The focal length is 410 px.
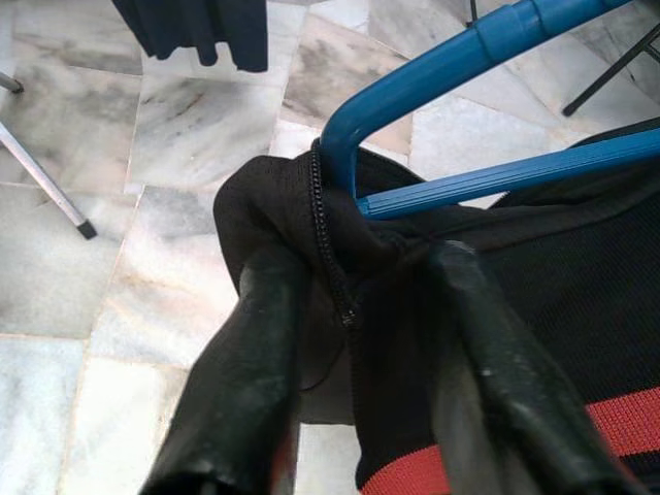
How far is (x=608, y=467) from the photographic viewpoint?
0.057m

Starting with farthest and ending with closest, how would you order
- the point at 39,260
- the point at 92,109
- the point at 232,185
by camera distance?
the point at 92,109 → the point at 39,260 → the point at 232,185

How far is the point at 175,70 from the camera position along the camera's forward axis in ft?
3.207

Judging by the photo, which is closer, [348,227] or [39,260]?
[348,227]

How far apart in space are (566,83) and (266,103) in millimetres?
732

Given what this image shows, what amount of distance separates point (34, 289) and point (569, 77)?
1.265 m

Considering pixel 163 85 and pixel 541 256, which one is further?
pixel 163 85

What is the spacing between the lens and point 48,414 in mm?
663

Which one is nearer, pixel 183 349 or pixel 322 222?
pixel 322 222

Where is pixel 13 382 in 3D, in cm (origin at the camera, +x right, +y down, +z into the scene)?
(-53.2, 21.6, 68.1)

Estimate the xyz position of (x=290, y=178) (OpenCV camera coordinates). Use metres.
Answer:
(-0.009, -0.016, 0.087)

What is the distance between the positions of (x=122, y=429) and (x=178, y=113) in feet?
2.152

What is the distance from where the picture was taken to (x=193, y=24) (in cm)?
73.2

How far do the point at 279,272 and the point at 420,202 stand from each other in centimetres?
5.6

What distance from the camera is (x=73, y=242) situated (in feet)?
2.586

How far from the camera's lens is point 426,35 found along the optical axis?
1058mm

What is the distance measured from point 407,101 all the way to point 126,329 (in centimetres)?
76.3

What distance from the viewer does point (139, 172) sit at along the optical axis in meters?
0.858

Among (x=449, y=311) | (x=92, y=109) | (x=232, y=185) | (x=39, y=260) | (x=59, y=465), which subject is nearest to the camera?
(x=449, y=311)

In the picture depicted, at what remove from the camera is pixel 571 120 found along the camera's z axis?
37.68 inches

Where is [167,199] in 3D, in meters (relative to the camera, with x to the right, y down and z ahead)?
(-0.336, -0.108, 0.835)

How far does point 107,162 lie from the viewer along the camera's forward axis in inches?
34.09

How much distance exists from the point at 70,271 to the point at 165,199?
22.0 centimetres
